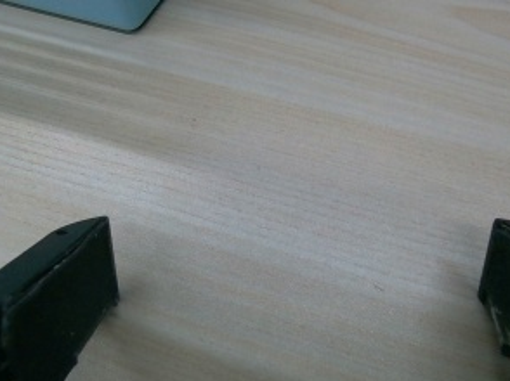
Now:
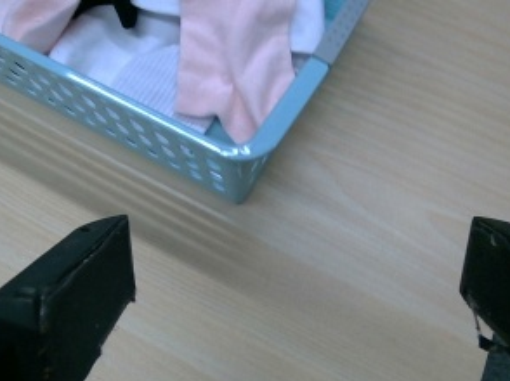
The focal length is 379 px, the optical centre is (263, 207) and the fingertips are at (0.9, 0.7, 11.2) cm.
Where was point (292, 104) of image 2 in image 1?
out of view
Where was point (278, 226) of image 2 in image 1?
[205, 53]
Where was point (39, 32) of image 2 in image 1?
out of view
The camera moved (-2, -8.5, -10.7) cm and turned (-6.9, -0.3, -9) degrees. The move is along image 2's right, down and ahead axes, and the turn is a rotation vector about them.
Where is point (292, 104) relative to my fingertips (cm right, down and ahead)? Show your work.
Same point in image 1: out of view, so can't triangulate
Depth by eye ≈ 16.4 cm
Right of the camera = (x - centre x) · depth / focal length = (292 - 263) · 16.4 / 379 = 1.3 cm
Down from the camera = (y - centre y) · depth / focal length = (104 - 207) · 16.4 / 379 = -4.5 cm
Offset = (right, down, depth) - fingertips = (1.3, -4.5, 16.4) - (0.9, 0.7, 11.2) = (0.4, -5.2, 5.2) cm
Between the fingers? no
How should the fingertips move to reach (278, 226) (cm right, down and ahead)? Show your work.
Same point in image 1: (205, 53)
Lens distortion: small
With the camera's turn undone = (205, 53) rotated by (6.9, 0.3, 9) degrees = (234, -11)
Shift in y = -11 - 226 = -237 px
Pixels from centre = -11 - 207 = -218 px
Depth = (focal length · move down - pixels from centre · move ahead) / shift = (379 · (-8.5) - (-218) · (-10.7)) / (-237) = (-3221.5 - 2332.6) / (-237) = -5554.1 / (-237) = 23.4 cm
Right of the camera = (x - centre x) · depth / focal length = (278 - 263) · 23.4 / 379 = 0.9 cm
Down from the camera = (y - centre y) · depth / focal length = (226 - 207) · 23.4 / 379 = 1.2 cm
Offset = (right, down, depth) - fingertips = (0.9, 1.2, 23.4) - (0.9, 0.7, 11.2) = (0.0, 0.5, 12.2) cm
Between the fingers? no
